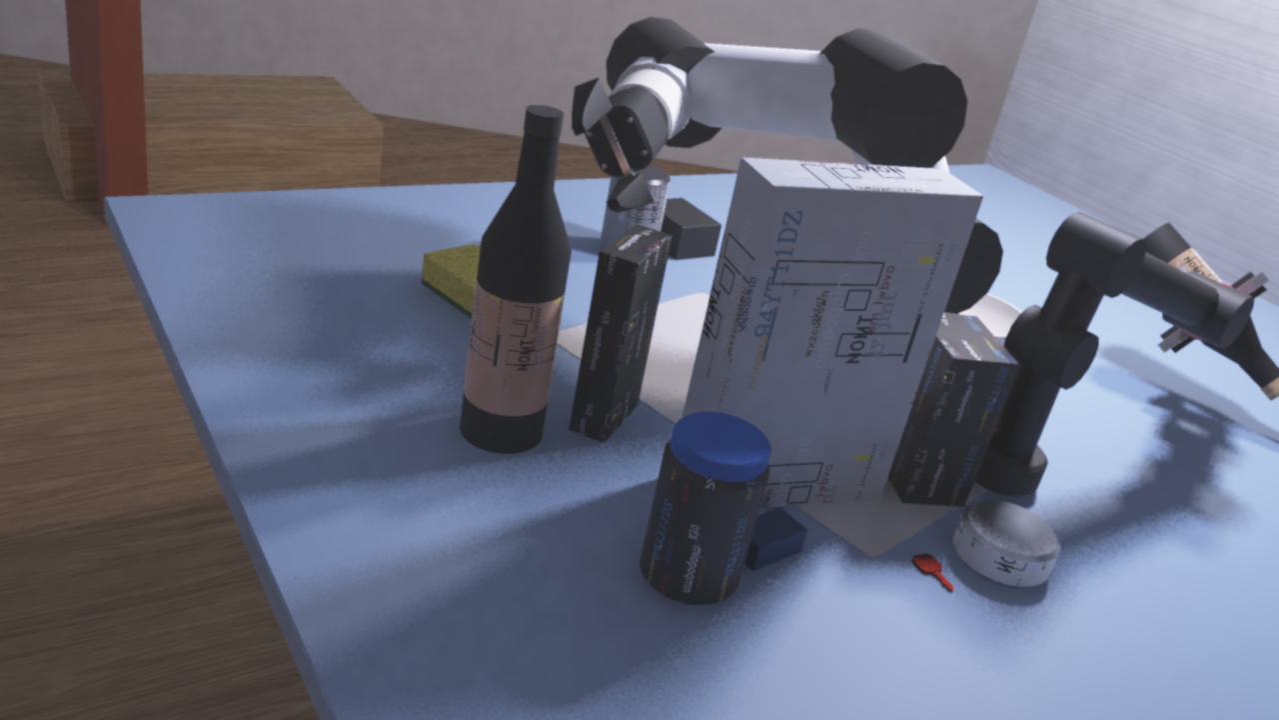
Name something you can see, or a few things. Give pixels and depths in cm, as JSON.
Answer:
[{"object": "box", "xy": [952, 414], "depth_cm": 97.6}]

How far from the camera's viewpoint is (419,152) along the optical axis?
3.63m

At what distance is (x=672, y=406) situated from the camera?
1.10m

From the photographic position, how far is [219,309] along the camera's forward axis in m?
1.11

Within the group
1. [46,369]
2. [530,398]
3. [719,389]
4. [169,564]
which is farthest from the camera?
[46,369]

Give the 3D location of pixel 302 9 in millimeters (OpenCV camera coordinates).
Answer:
(-1137, -1181, 3721)

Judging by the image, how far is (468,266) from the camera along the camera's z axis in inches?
47.82

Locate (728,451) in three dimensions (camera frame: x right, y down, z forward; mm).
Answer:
(65, 66, 798)

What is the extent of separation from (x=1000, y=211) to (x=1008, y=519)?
1016mm

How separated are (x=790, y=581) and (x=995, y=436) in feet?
0.98

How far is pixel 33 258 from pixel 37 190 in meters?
0.41

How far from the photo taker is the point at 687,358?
1.20m

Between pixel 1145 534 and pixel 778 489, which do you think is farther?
pixel 1145 534

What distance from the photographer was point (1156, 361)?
1.42 metres

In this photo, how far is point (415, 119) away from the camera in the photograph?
3.92m

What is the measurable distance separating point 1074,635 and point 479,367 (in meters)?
0.54

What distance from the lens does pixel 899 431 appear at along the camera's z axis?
38.60 inches

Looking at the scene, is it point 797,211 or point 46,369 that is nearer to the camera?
point 797,211
